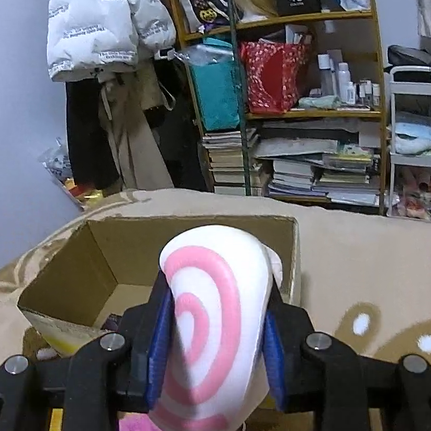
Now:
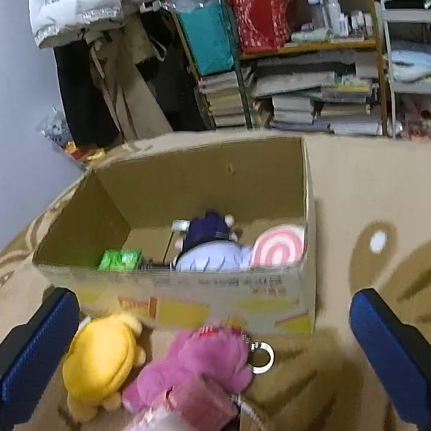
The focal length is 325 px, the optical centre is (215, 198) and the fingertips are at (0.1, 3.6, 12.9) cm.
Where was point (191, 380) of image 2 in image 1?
out of view
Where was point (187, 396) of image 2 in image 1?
out of view
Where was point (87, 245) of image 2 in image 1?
[74, 296]
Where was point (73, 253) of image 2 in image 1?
[59, 305]
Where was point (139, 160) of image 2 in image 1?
[133, 220]
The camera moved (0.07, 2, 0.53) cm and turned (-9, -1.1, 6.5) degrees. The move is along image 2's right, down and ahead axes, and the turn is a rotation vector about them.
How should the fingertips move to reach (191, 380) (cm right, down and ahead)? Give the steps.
Match in image 1: out of view, so can't triangulate
Depth by eye ≈ 19.9 cm
Right of the camera ≈ -1.7 cm
Down from the camera ≈ 12.6 cm
Offset = (right, down, depth) − fingertips = (-1.7, 12.6, 19.9) − (0.1, 3.6, 12.9) = (-1.8, 9.0, 7.0) cm
Is that point where the fingertips would close? no
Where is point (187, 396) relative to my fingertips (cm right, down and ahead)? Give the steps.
Match in image 1: out of view, so can't triangulate
Depth by eye ≈ 19.0 cm
Right of the camera ≈ -1.9 cm
Down from the camera ≈ 13.5 cm
Offset = (right, down, depth) − fingertips = (-1.9, 13.5, 19.0) − (0.1, 3.6, 12.9) = (-2.0, 9.9, 6.1) cm
Is that point where the fingertips would close? no
